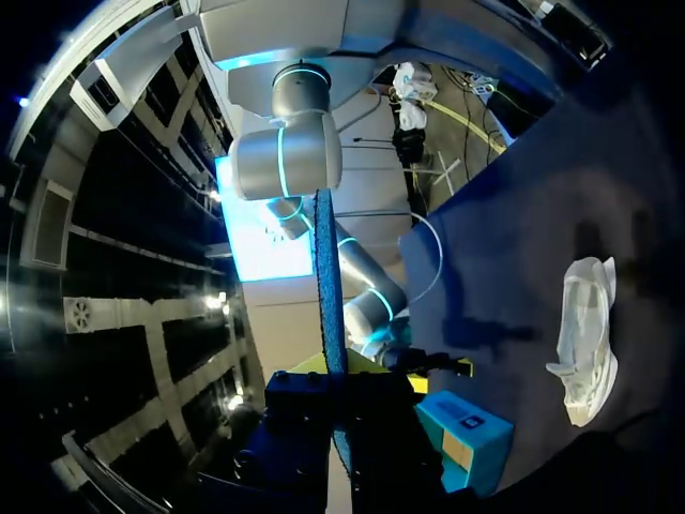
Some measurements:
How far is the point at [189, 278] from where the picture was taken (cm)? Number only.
447.0
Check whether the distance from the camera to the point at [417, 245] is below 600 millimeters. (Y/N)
N
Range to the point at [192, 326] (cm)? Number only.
431.1
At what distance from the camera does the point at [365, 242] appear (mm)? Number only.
2274
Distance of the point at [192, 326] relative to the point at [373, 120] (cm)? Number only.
538.0
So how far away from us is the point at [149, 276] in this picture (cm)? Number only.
316.3
